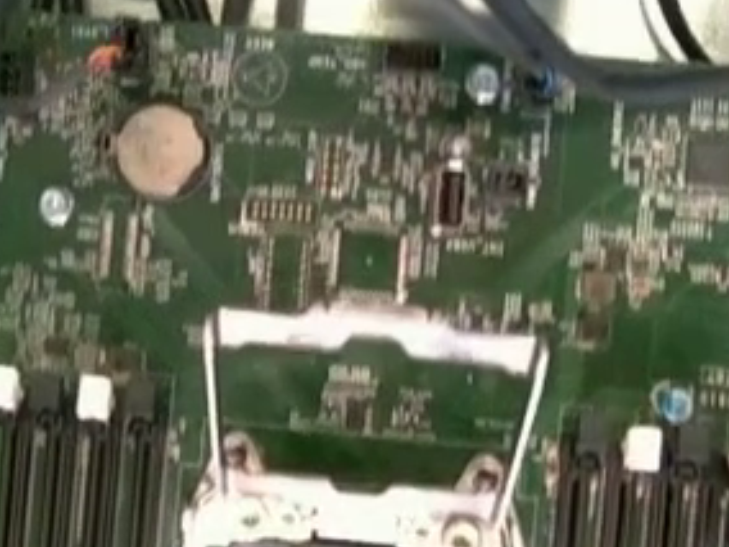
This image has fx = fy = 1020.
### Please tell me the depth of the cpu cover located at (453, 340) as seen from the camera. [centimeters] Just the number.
23.0

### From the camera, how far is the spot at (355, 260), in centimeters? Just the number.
23.0

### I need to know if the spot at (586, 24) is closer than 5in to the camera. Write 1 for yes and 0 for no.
0

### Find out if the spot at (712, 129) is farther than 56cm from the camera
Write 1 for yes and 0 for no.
0

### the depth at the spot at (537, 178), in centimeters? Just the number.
23.0

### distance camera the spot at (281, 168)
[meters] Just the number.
0.230

